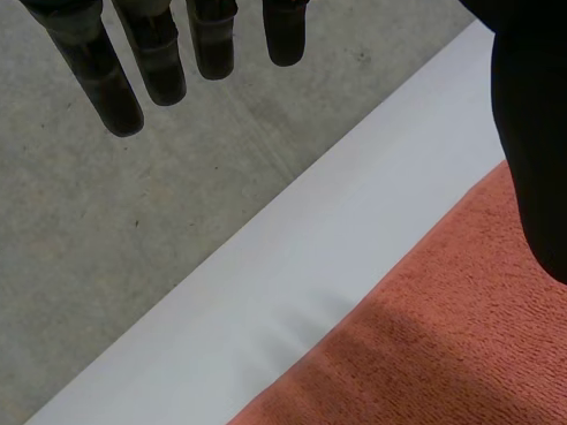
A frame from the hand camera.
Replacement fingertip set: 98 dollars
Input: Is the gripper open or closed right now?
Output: It looks open.
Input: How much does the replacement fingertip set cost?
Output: The replacement fingertip set costs 98 dollars.
Input: What's the depth of the point at (x=364, y=104) in this frame? No need to be exact.
Output: 720 mm
Input: Which one is more in the foreground, the orange towel at pixel (x=482, y=393) or the counter at pixel (x=218, y=348)?
Output: the orange towel
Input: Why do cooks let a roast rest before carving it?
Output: Resting helps the meat hold on to its juices when it is cut.
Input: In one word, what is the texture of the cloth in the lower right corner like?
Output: Fuzzy
Input: Next: the point at (x=42, y=53) or the point at (x=205, y=315), which is closer to the camera?
Output: the point at (x=205, y=315)
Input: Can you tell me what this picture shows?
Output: A dark robotic hand reaches over an orange towel lying on a white surface, with a grey floor beyond it.
